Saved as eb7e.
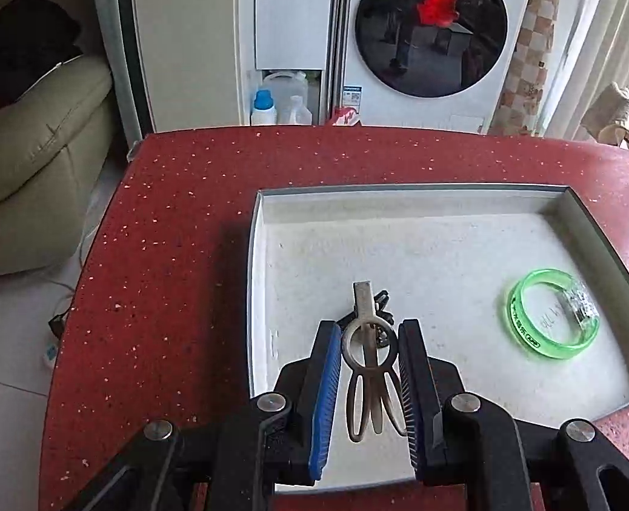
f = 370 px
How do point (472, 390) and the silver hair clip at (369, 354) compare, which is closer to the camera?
the silver hair clip at (369, 354)

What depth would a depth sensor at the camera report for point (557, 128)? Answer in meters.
1.071m

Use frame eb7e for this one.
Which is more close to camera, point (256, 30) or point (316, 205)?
point (316, 205)

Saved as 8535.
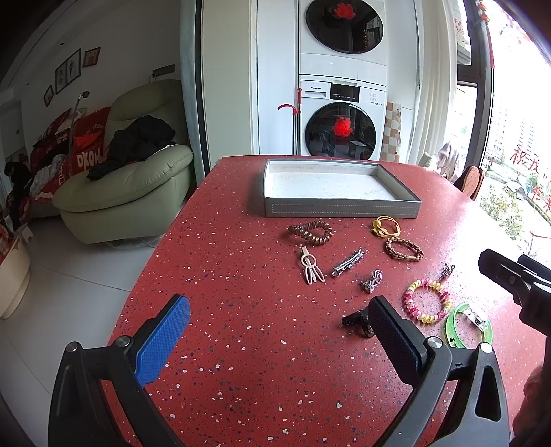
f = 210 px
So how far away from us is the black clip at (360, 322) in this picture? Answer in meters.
0.185m

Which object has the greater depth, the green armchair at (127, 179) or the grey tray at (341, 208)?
the green armchair

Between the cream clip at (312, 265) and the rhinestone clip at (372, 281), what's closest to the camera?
the rhinestone clip

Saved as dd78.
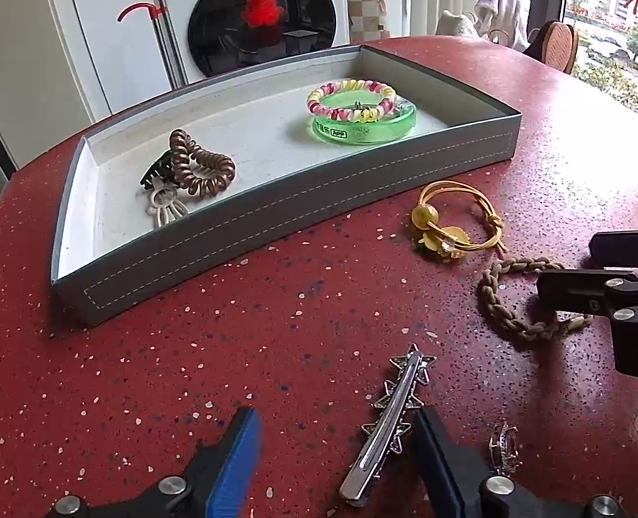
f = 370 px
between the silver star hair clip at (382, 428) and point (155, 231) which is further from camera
point (155, 231)

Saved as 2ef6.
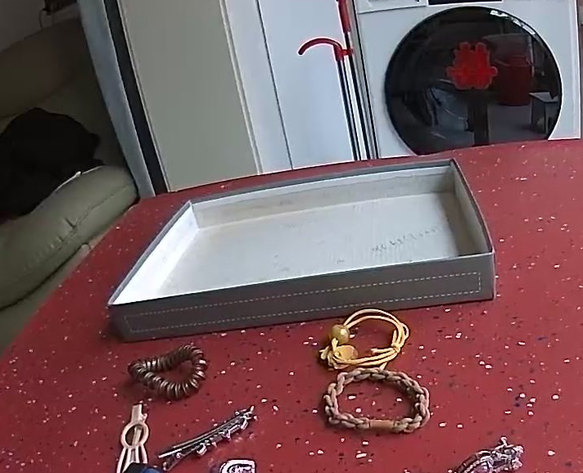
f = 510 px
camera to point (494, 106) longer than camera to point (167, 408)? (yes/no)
yes

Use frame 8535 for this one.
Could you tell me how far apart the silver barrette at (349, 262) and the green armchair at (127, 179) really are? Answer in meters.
1.044m

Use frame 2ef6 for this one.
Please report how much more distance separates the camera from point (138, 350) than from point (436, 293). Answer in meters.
0.050m

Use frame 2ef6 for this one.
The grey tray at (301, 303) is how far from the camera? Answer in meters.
0.347m

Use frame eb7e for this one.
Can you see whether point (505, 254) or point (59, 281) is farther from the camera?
point (59, 281)

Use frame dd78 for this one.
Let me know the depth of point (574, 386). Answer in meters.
0.118m

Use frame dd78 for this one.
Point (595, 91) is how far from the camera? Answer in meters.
0.365m

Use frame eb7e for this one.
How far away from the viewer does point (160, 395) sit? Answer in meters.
0.218m

